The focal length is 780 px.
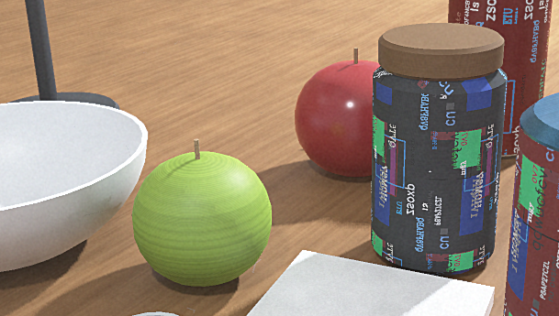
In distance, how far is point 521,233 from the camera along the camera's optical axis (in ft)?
0.877

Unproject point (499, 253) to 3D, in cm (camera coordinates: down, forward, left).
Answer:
(5.1, 42.1, -11.7)

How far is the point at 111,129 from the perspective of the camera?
0.492 meters

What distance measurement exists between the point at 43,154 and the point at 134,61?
1.072 ft

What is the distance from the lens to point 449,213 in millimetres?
381

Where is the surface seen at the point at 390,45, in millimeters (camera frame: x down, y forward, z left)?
(-53, 370, -52)

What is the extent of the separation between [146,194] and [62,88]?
0.398m

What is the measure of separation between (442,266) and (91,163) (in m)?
0.233

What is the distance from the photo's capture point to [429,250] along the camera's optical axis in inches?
15.34

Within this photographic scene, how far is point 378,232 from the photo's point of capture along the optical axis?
40.8cm

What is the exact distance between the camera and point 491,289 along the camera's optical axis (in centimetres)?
37.1

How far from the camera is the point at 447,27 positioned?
1.293 ft

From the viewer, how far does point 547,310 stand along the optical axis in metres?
0.262

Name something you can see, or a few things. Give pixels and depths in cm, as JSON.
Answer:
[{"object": "jar", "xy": [437, 146], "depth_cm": 36.8}]

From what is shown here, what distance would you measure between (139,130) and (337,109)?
12.1cm

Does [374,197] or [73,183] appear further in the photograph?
[73,183]
